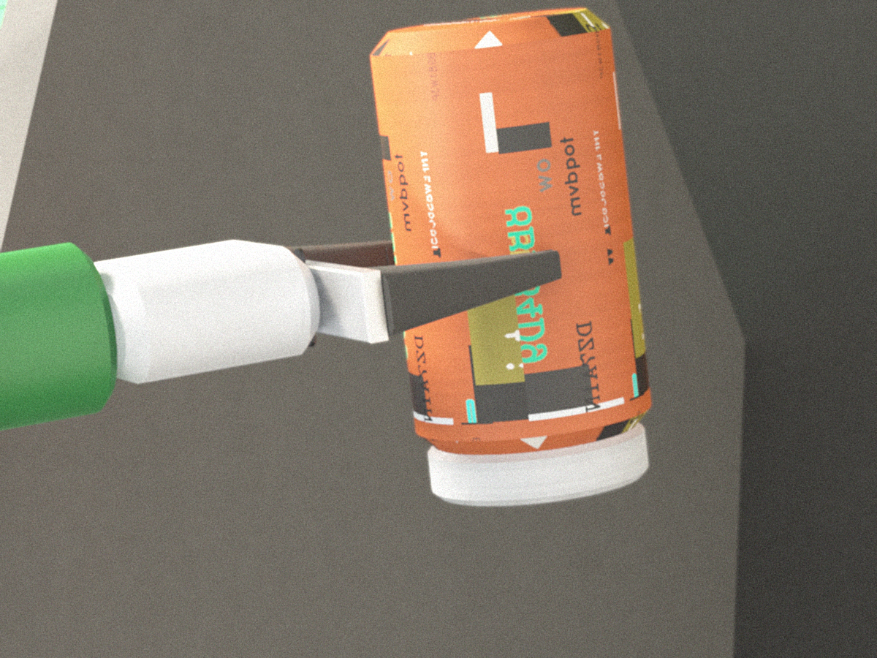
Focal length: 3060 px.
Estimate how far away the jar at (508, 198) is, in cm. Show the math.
Actual span ≈ 14.0 cm
Edge pixels: (487, 17), (544, 502)
Span in pixels = √((544 − 487)² + (502 − 17)²) = 488 px
Distance from the camera = focal length × actual span / span in pixels = 3060 × 14.0 / 488 = 87.8 cm
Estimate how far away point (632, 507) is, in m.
1.777
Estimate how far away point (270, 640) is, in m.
1.192
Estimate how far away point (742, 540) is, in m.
2.044
